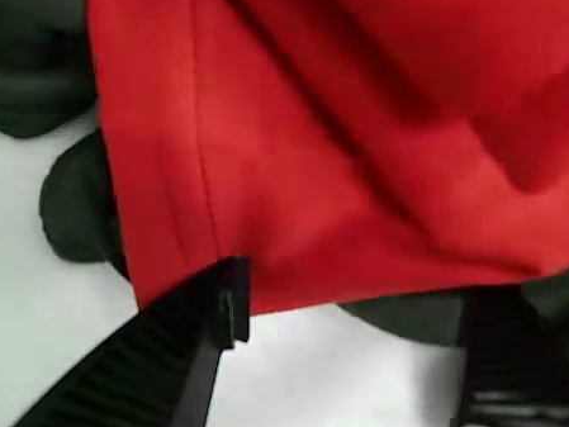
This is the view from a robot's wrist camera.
Which lies at the greater depth: the spot at 99,212 or the spot at 122,33?
(A) the spot at 99,212 (B) the spot at 122,33
=> (A)
Which lies at the greater depth: the spot at 321,188 or the spot at 33,233?
(A) the spot at 321,188 (B) the spot at 33,233
=> (B)
Which lies at the greater depth: the spot at 88,109 or the spot at 104,14?
(A) the spot at 104,14 (B) the spot at 88,109
=> (B)
Next, the distance between the spot at 99,212 and the spot at 122,33.
(A) 6.8 centimetres (B) 4.3 centimetres (C) 1.7 centimetres (D) 2.7 centimetres
=> (B)
depth from camera for the spot at 294,197
(A) 27.2 centimetres (B) 56.9 centimetres (C) 6.2 centimetres (D) 13.0 centimetres
=> (D)
